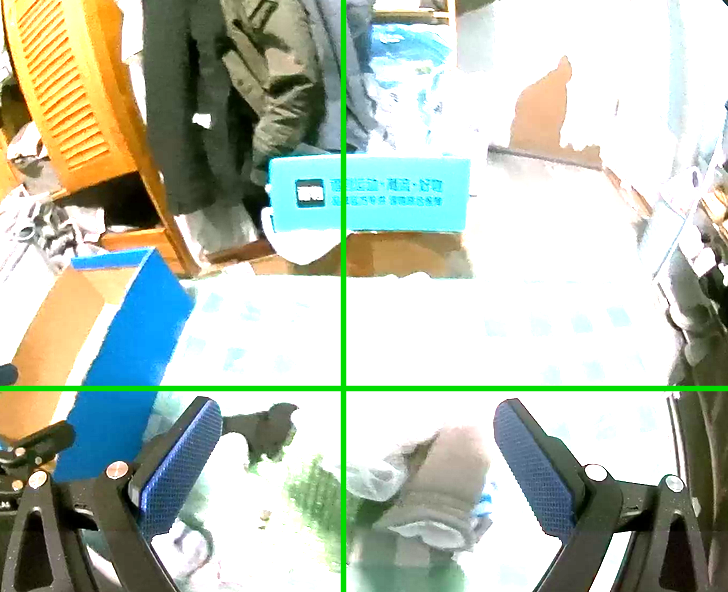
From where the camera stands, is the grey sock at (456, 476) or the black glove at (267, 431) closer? the grey sock
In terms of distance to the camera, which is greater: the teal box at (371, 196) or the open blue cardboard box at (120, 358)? the teal box
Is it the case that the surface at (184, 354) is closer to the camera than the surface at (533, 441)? nope
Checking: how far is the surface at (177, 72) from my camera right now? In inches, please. 17.7 inches
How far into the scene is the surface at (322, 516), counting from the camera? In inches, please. 8.8 inches
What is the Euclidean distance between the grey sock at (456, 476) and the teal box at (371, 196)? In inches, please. 17.8 inches
